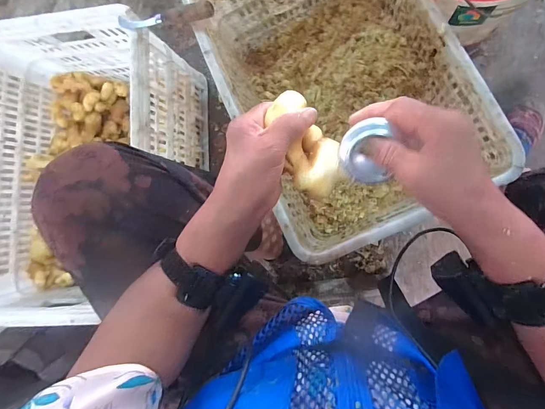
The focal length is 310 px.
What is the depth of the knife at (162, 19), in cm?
51.9
